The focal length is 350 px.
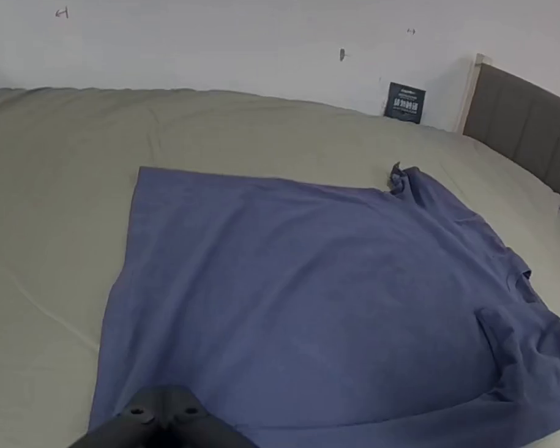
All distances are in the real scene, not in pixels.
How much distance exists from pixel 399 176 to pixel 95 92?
864 millimetres

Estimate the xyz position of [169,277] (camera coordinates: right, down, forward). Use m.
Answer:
(-0.114, 0.057, 0.348)

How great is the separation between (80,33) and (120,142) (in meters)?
0.701

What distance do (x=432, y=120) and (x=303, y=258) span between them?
1285 millimetres

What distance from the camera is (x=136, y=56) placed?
1.045m

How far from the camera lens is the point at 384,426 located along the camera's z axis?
270mm

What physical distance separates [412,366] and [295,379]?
0.432 ft

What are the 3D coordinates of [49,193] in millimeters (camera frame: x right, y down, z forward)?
(-330, -49, 426)

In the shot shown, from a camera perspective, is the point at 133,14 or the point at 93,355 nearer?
the point at 93,355

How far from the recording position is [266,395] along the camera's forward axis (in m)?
0.270

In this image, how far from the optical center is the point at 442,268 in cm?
50.2

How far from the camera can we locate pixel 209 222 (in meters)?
0.449

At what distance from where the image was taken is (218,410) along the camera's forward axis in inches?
9.73

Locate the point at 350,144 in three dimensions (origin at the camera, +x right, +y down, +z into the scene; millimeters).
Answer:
(181, -191, 851)

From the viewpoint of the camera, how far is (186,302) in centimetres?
33.0

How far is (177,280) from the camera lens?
13.68 inches

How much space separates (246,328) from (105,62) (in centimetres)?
112.0

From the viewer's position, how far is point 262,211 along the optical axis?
0.503 meters

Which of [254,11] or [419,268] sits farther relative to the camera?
[254,11]

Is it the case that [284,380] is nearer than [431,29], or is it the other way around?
[284,380]

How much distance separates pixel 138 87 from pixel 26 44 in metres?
0.460

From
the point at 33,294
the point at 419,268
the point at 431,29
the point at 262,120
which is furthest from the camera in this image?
the point at 431,29

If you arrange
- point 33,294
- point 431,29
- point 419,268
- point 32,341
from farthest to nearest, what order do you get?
point 431,29, point 419,268, point 33,294, point 32,341
